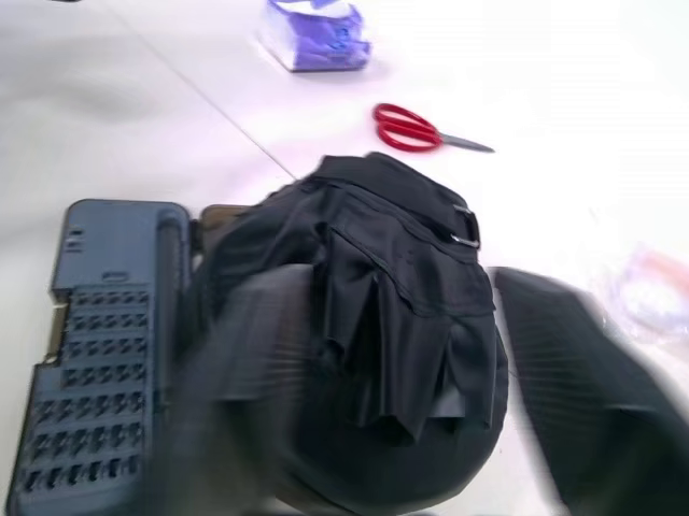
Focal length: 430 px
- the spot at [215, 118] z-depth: 0.410 m.
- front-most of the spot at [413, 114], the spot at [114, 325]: The spot at [114, 325].
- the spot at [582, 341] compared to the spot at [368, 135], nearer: The spot at [582, 341].
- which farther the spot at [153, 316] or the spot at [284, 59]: The spot at [284, 59].
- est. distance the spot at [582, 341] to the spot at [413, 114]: 0.469 m.
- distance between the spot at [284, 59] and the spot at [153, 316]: 0.373 m.
